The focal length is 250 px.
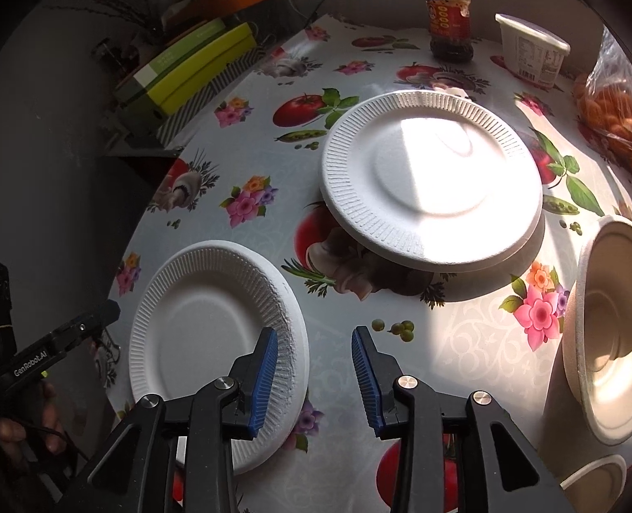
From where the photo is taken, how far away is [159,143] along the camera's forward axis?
0.36 m

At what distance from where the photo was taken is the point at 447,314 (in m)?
0.13

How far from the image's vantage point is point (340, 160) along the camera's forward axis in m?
0.19

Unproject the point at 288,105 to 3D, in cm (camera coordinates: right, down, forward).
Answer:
(-3.4, -19.1, 27.9)

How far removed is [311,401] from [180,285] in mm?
133

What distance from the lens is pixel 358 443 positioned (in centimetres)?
11.6

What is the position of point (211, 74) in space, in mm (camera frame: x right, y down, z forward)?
(-202, -359, 371)

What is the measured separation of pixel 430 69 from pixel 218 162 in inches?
11.84

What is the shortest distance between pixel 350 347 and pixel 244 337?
7.2 cm

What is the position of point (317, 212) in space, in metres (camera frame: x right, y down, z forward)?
(0.001, -0.034, 0.193)

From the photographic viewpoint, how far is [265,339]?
10.9cm

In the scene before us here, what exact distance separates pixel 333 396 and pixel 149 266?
236 mm

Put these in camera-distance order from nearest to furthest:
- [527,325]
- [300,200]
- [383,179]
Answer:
[527,325], [383,179], [300,200]

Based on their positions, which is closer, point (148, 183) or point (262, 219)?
point (262, 219)

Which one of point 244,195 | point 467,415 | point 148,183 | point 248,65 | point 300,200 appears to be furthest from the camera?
point 148,183

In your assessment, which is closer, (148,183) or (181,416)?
(181,416)

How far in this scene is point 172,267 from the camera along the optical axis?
0.595ft

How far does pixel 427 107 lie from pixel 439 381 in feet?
0.72

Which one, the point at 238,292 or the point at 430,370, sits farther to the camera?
the point at 238,292

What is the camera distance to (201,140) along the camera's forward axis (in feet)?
0.95

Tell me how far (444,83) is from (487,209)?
19.0cm

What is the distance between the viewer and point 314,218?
0.19 metres

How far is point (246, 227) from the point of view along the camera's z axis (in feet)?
0.69
